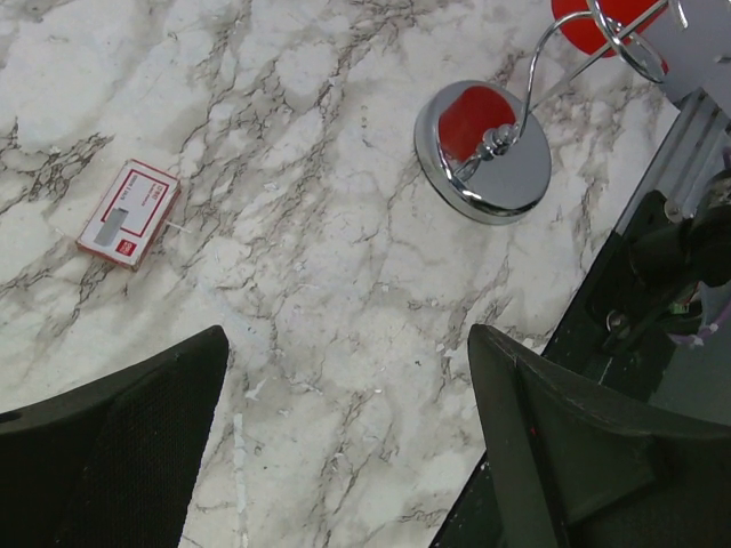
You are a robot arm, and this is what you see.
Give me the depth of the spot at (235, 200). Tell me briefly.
That's 34.1 centimetres.
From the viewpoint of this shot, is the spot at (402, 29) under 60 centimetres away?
Yes.
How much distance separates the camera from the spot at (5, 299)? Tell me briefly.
It's roughly 27.3 centimetres from the lens.
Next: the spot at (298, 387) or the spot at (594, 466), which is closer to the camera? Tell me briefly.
The spot at (594, 466) is in front.
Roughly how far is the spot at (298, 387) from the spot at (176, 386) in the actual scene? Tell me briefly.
I'd say 22.3 centimetres.
